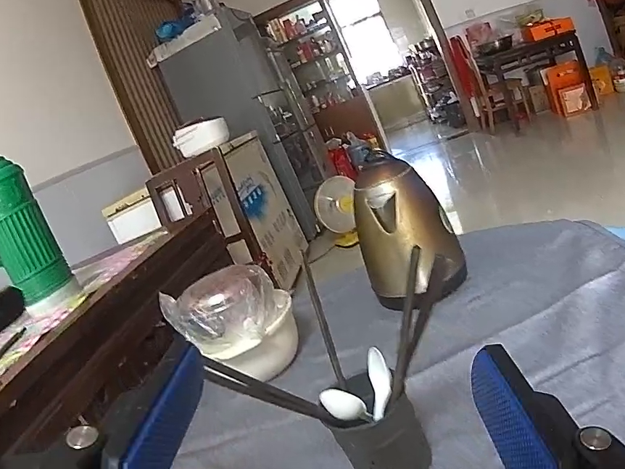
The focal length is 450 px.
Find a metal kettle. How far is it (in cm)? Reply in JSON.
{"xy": [399, 214], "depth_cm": 62.9}
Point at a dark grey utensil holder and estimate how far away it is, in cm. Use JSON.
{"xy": [387, 453], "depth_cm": 34.6}
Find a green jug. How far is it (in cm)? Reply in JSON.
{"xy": [4, 201], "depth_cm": 66.7}
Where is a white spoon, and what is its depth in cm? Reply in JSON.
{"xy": [343, 404], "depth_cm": 34.8}
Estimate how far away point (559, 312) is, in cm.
49.7
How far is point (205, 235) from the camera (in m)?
1.054
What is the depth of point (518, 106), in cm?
410.8
